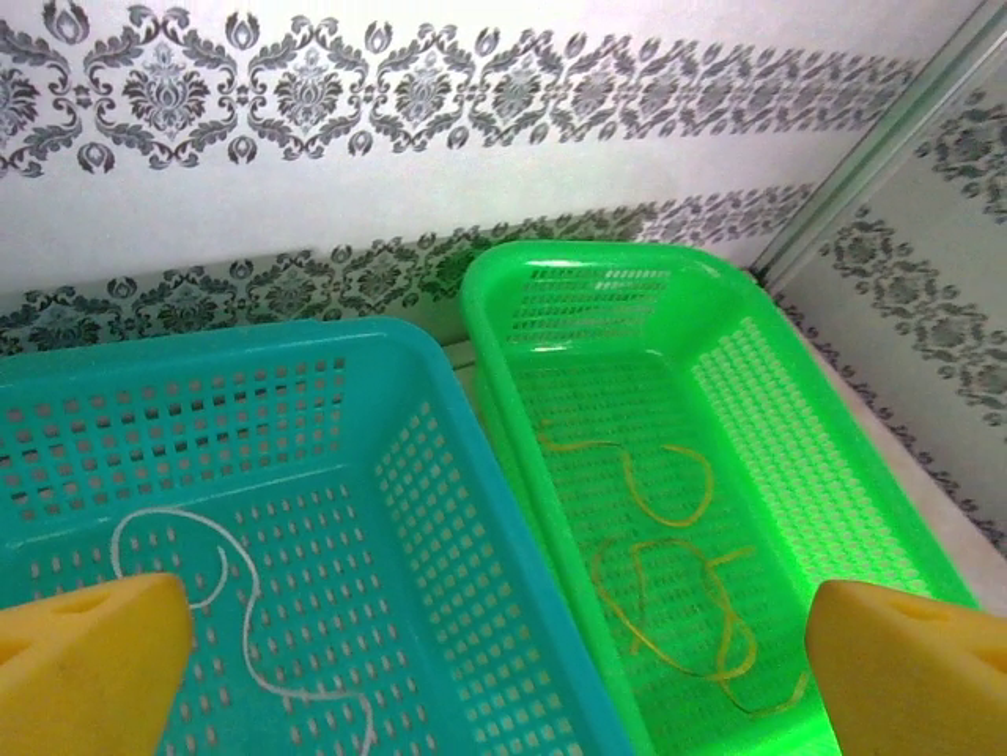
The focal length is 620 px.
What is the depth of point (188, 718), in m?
0.29
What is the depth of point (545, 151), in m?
0.40
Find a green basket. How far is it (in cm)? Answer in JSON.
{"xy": [630, 260], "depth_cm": 47.0}
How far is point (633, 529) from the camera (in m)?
0.44
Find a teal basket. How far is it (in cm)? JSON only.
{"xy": [394, 339], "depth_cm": 34.1}
